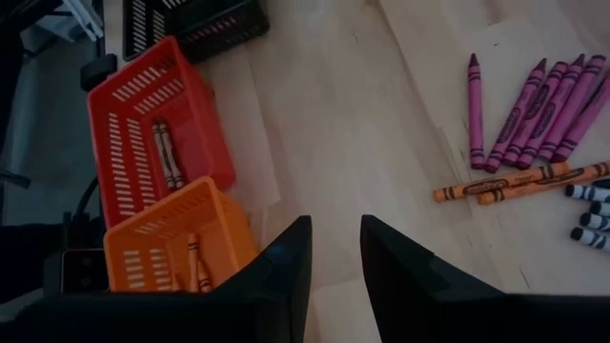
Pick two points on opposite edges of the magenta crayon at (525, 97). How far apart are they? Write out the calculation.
True size ~ 9.3 cm
Opposite edges: (488, 170), (545, 58)
Size in the image = sqrt((545 - 488)**2 + (170 - 58)**2) = 126 px
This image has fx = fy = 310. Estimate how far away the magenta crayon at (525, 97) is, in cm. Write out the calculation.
Depth = focal length * true size / size in the image = 310 * 9.3 / 126 = 22.9 cm
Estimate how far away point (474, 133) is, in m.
0.227
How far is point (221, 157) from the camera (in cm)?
27.4
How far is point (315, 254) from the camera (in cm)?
25.2
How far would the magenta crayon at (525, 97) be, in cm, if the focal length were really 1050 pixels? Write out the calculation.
Depth = focal length * true size / size in the image = 1050 * 9.3 / 126 = 77.5 cm
